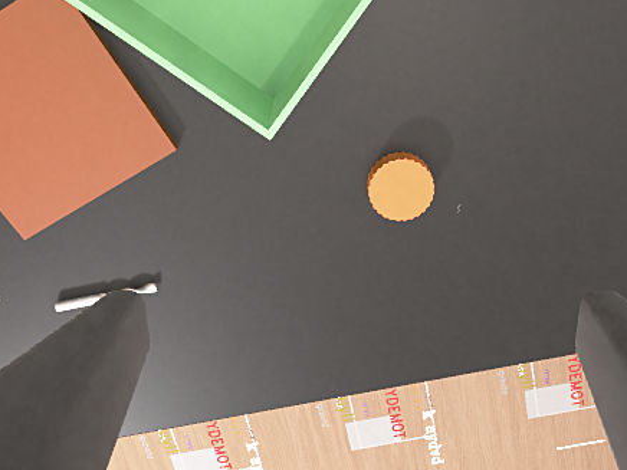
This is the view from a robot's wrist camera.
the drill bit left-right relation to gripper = left
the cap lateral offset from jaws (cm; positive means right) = 2.2
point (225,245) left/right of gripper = left
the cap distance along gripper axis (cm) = 31.7
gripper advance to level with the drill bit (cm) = 31.4
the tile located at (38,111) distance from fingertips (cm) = 36.1
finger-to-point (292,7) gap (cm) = 32.7
